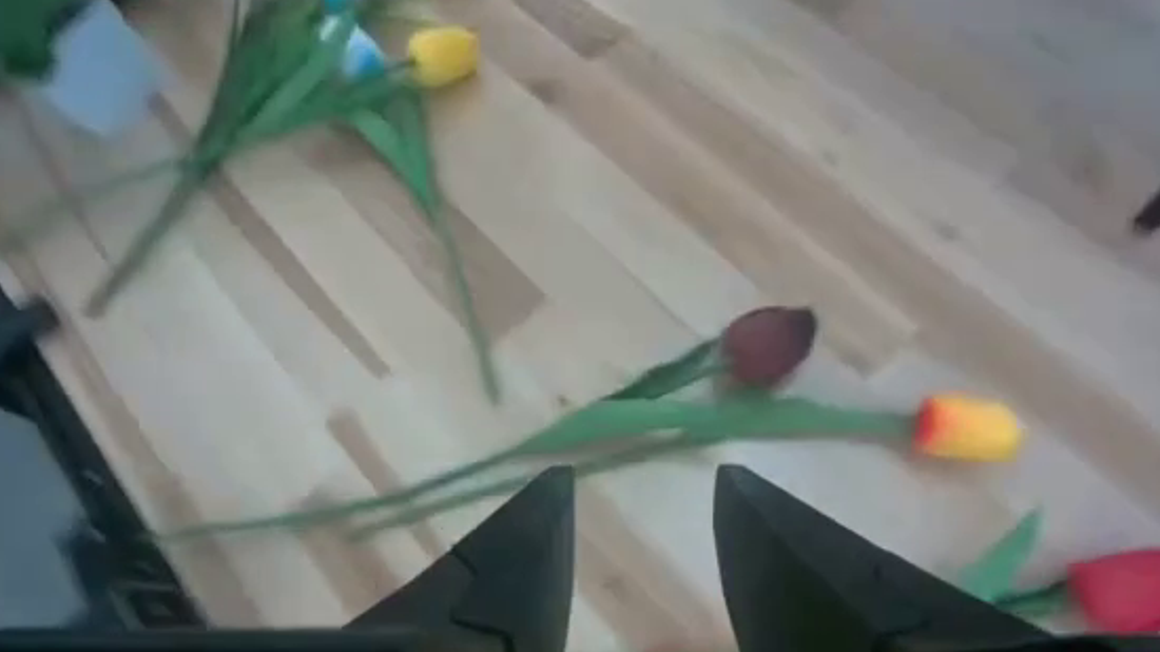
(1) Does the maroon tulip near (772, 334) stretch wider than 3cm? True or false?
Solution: true
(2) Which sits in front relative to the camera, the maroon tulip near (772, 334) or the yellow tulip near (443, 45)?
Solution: the maroon tulip
